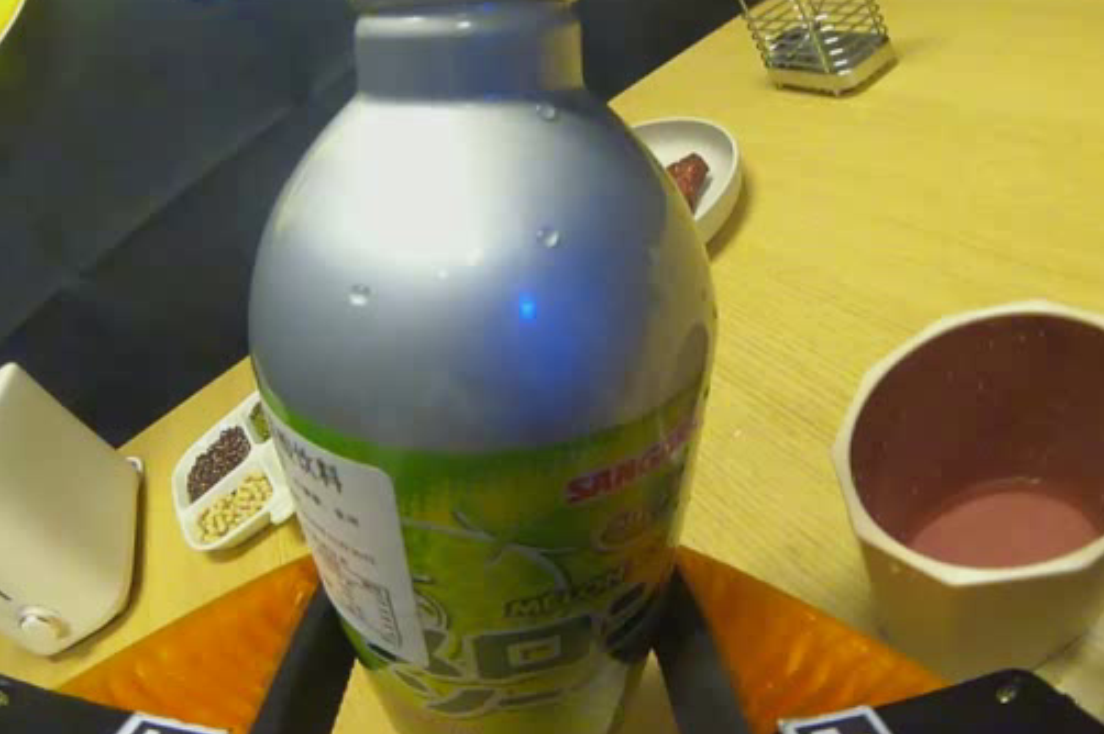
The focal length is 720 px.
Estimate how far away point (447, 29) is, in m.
0.078
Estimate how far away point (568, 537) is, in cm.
8.6
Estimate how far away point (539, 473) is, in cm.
8.0
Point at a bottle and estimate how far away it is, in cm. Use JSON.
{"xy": [478, 277], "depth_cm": 7.5}
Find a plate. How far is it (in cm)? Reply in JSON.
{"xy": [674, 135], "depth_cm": 51.2}
